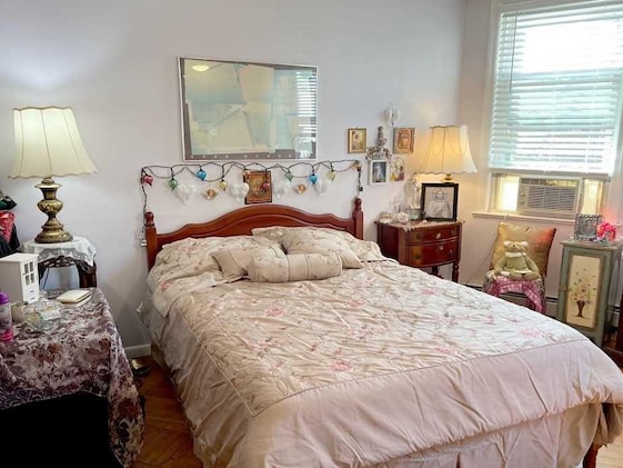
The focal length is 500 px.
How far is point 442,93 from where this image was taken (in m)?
4.13

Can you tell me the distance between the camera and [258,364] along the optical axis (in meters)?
1.79

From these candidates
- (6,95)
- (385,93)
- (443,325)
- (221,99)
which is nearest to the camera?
(443,325)

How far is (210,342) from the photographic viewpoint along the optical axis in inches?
81.6

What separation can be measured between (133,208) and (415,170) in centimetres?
224

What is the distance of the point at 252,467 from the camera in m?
1.44

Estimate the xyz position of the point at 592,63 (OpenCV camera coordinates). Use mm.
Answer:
(2064, -1248, 3613)

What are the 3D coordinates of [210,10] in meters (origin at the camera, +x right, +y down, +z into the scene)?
(-0.64, -1.41, 3.15)

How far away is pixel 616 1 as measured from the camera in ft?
11.4

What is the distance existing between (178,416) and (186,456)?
1.17ft

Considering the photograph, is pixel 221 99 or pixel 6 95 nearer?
pixel 6 95

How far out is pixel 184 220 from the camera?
3.31 m

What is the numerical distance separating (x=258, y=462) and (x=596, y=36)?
374cm

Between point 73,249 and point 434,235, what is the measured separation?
2492 mm

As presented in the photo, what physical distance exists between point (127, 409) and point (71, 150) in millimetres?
1318

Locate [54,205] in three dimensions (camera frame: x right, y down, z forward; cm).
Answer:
(-134, -15, 263)

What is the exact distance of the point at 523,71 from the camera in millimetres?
3895

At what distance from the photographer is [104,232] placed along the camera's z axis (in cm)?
308

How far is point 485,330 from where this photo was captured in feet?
6.80

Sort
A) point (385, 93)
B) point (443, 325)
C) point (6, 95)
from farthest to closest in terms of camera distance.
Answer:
point (385, 93) > point (6, 95) > point (443, 325)

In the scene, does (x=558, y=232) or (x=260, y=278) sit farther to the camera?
(x=558, y=232)

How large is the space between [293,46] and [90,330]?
7.66ft

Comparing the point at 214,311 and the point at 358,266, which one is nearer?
the point at 214,311
